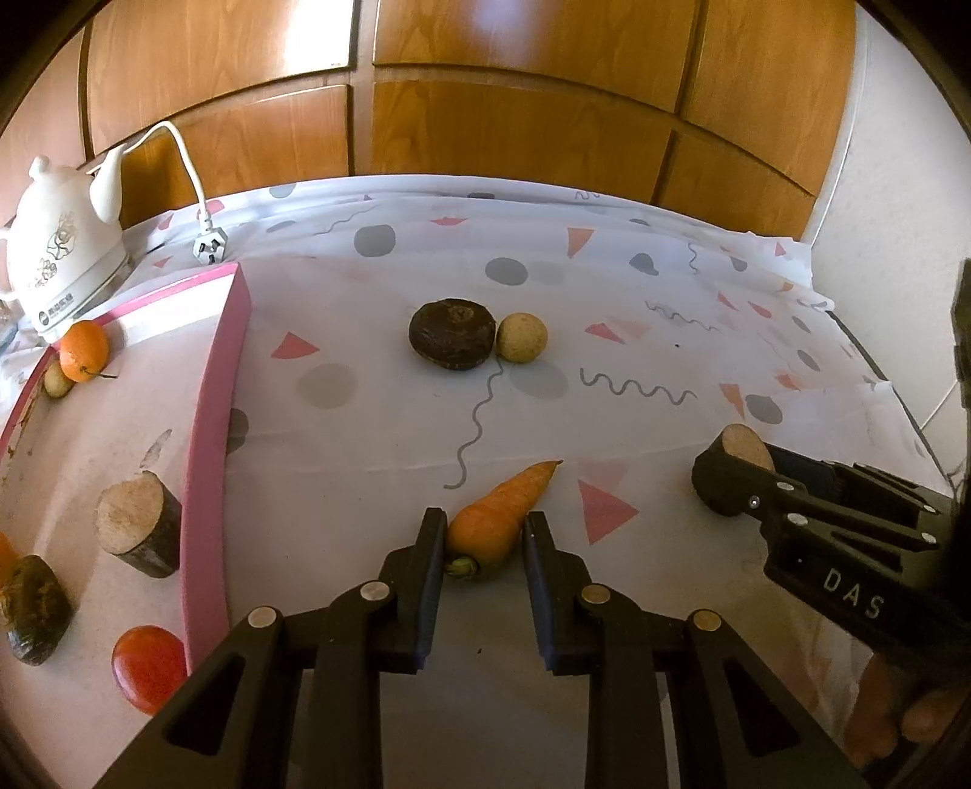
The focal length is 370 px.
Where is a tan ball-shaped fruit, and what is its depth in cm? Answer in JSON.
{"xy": [522, 337], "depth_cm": 17.8}
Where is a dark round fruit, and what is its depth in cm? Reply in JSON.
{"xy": [453, 334], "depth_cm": 16.6}
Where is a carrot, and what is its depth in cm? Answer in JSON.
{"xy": [499, 516], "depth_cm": 11.1}
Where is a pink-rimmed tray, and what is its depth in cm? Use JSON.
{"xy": [213, 425], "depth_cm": 11.3}
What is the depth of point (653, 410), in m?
0.178
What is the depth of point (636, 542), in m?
0.127
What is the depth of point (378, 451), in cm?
14.0
